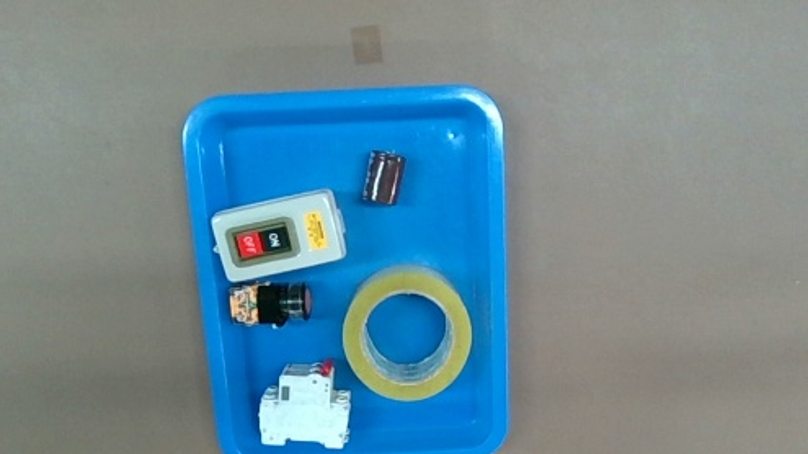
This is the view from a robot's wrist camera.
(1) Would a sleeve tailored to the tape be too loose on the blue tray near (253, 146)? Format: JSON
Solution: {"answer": "no"}
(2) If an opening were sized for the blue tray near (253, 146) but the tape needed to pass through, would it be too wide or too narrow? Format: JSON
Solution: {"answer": "too wide"}
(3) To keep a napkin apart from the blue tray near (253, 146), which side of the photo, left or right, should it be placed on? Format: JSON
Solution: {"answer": "right"}
